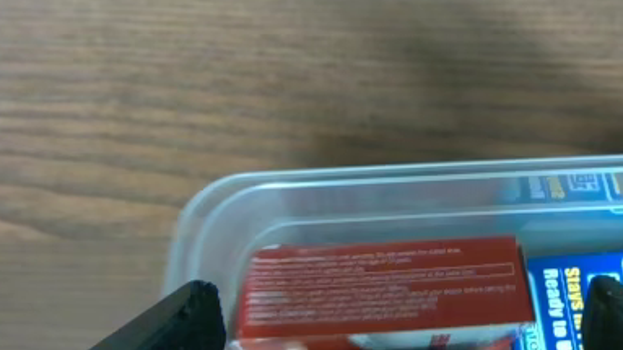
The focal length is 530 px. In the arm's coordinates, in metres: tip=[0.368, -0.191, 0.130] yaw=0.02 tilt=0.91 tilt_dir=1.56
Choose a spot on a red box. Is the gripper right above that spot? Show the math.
Red box: at (344, 300)
Going straight down, the gripper lands at: (377, 333)
Gap right in the picture ≈ -0.010 m
Gap up in the picture ≈ 0.008 m
Picture right, in the arm's axes = (cos(yaw), sin(yaw)) = (cos(0.02), sin(0.02)) = (1.000, 0.020)
Picture up, in the arm's axes = (-sin(yaw), cos(yaw)) = (-0.020, 1.000)
Move = gap right * picture right + gap up * picture up = -0.010 * (1.000, 0.020) + 0.008 * (-0.020, 1.000) = (-0.010, 0.008) m
Target = tip + move = (0.368, -0.191) + (-0.010, 0.008) = (0.358, -0.183) m
Distance to move = sqrt((-0.010)^2 + 0.008^2) = 0.013 m
Lined up (within 0.02 m)? 0.013 < 0.02, so yes
